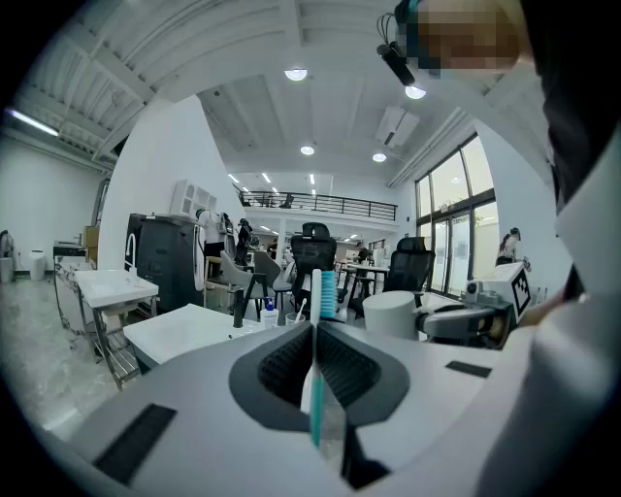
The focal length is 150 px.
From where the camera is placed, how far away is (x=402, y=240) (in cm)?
142.7

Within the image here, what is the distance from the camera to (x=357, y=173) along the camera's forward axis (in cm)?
527.6

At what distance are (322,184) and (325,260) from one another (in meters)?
5.477

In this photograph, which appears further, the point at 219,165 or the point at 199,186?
the point at 219,165

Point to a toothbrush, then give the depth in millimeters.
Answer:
[316,295], 103 millimeters

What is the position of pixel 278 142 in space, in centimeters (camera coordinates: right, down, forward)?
(-131.6, -441.2, 519.9)

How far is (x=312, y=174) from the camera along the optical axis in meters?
5.662

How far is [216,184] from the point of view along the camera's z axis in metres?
3.005

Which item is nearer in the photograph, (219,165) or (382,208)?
(219,165)

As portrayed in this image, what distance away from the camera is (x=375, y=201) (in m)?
5.645

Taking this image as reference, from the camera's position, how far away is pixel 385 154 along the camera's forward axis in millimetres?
4511

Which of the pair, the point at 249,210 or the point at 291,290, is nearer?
the point at 291,290

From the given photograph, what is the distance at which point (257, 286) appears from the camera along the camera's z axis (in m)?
1.225

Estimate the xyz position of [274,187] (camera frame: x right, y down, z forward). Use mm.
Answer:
(-1680, -2790, 6306)

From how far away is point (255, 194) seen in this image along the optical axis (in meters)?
6.172

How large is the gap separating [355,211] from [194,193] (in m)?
5.328

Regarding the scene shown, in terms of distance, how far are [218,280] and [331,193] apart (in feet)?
18.252

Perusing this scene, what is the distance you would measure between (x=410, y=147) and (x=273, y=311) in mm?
6207
